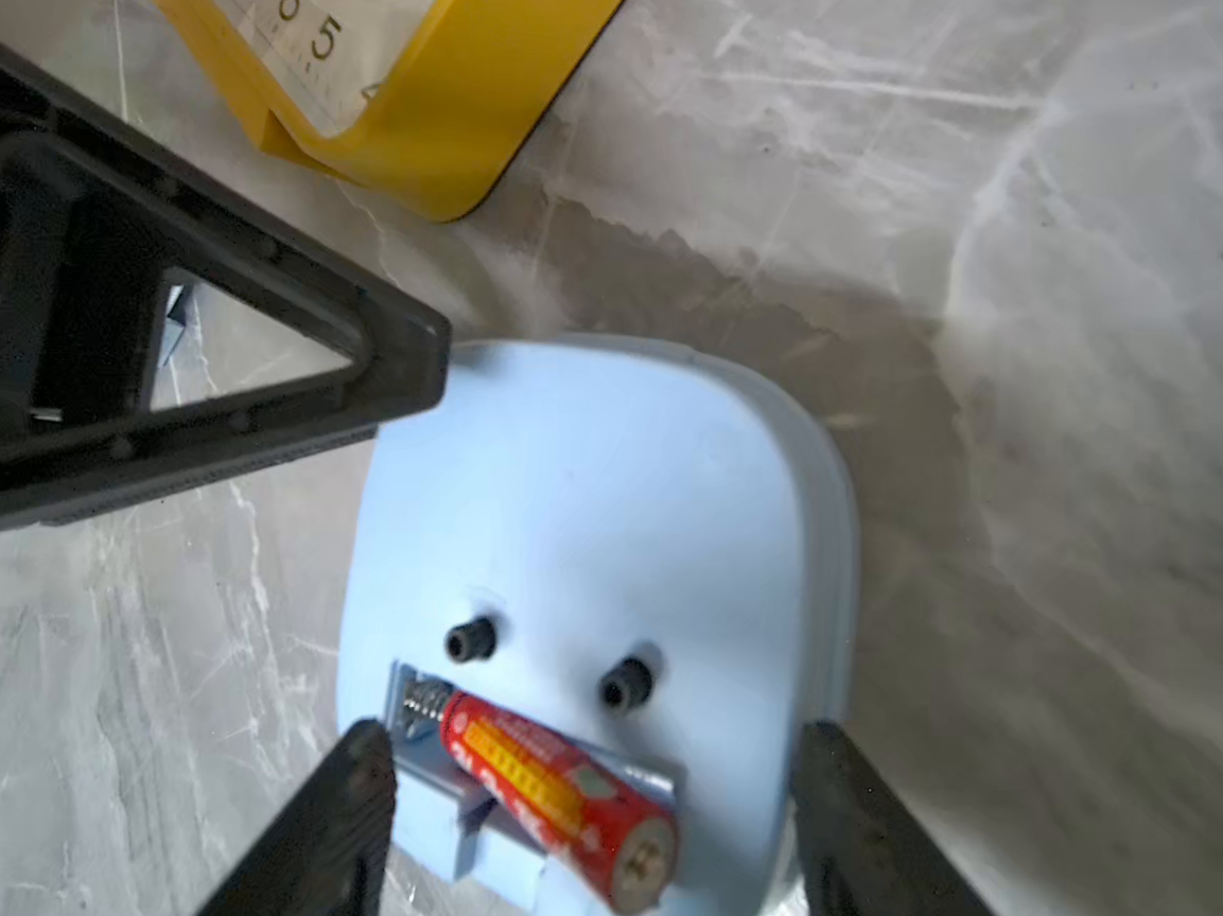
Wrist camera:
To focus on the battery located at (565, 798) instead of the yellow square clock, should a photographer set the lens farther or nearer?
nearer
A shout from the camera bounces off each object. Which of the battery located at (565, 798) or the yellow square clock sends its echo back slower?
the yellow square clock
